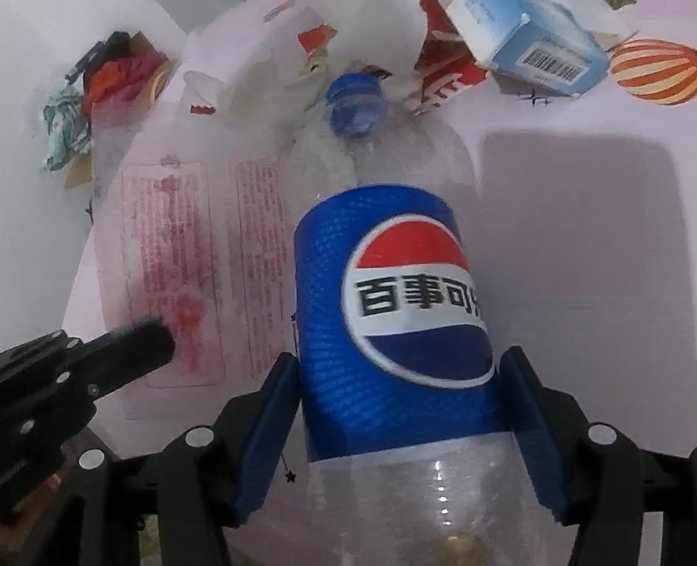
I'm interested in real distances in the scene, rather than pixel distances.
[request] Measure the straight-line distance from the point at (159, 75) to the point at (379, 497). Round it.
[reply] roughly 1.32 m
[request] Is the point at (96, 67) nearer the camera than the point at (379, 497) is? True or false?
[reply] false
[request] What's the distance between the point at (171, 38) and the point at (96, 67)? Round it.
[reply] roughly 0.27 m
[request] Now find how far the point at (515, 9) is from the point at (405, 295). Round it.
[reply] roughly 0.12 m
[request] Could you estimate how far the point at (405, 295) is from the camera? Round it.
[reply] roughly 0.10 m
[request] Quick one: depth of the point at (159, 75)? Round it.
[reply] roughly 1.02 m
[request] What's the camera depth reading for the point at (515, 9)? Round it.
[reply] roughly 0.12 m
